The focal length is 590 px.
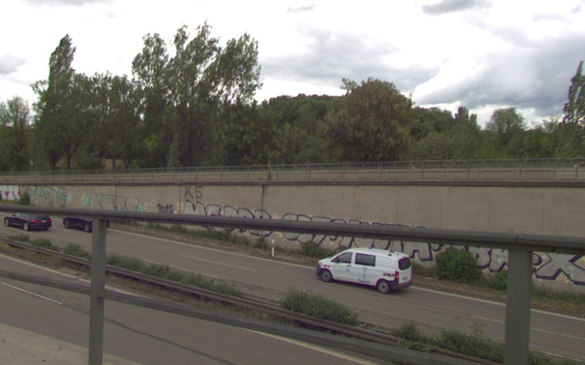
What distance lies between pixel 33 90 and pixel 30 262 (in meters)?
44.1

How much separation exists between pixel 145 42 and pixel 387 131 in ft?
104

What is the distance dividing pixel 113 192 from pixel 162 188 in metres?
6.43

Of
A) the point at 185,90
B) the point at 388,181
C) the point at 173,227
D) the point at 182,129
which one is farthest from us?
the point at 182,129

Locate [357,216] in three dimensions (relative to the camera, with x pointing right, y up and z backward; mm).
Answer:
(3873, -1981, -37388)

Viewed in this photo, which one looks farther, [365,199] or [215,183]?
[215,183]

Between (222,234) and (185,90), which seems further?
(185,90)

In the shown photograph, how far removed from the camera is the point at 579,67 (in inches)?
1656

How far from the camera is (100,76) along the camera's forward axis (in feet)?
208

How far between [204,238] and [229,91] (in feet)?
98.4

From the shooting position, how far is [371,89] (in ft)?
161

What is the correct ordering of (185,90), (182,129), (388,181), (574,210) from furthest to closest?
(182,129) → (185,90) → (388,181) → (574,210)

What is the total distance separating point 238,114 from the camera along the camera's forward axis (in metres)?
55.2

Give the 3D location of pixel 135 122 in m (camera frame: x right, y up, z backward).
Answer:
(-19.07, 7.02, -69.32)

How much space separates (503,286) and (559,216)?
4.38m

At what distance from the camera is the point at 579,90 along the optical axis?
136 feet

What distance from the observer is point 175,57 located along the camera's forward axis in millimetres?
66642

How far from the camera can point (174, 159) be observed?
60.4m

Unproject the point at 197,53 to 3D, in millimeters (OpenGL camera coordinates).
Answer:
(-10884, 14272, -65382)

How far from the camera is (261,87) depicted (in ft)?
230

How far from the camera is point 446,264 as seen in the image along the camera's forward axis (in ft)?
112

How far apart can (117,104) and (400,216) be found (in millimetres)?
37242

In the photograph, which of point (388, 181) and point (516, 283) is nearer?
point (516, 283)
